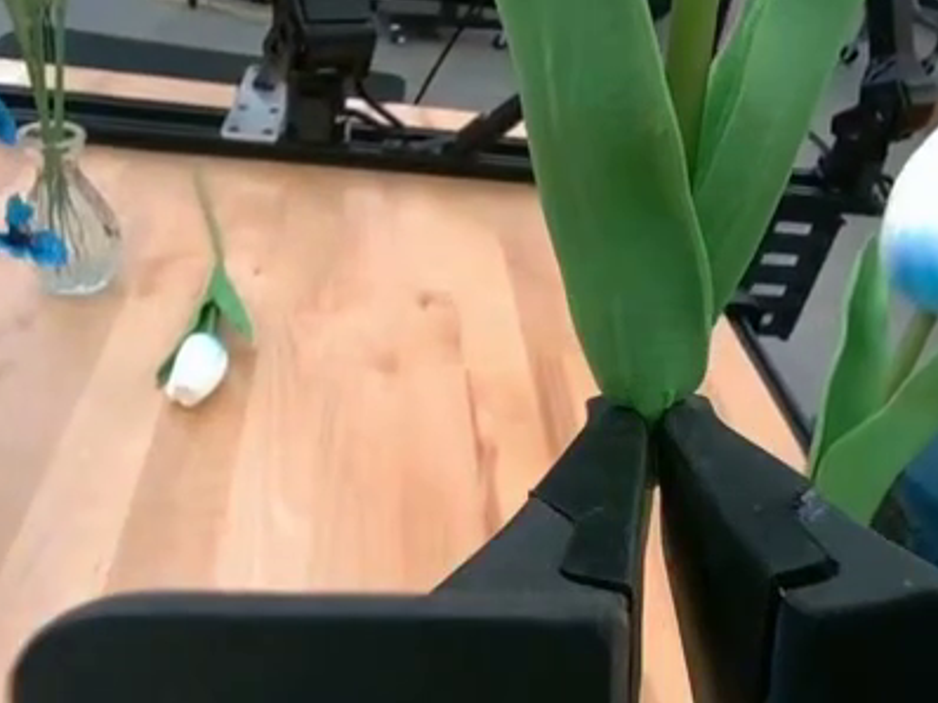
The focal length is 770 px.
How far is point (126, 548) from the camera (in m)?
0.383
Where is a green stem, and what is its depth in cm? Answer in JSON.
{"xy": [698, 29], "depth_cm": 10.7}
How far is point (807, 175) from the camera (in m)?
0.953
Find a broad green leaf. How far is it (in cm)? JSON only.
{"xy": [590, 69], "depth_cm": 9.7}
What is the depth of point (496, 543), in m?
0.065
